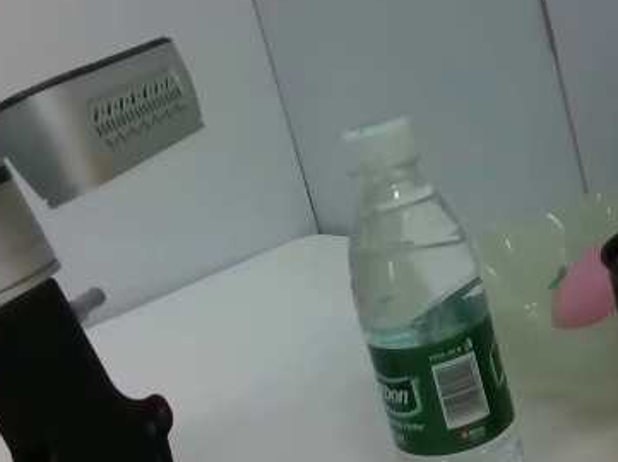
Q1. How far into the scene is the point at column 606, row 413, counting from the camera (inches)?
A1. Close to 20.8 inches.

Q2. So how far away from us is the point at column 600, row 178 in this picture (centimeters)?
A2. 71.9 centimeters or so.

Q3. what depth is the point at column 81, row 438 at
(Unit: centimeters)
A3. Around 42.4 centimeters.

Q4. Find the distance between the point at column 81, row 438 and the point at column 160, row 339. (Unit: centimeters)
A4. It's about 44.9 centimeters.

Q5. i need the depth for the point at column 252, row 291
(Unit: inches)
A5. 36.7 inches or so.

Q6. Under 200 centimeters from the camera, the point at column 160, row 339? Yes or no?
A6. yes

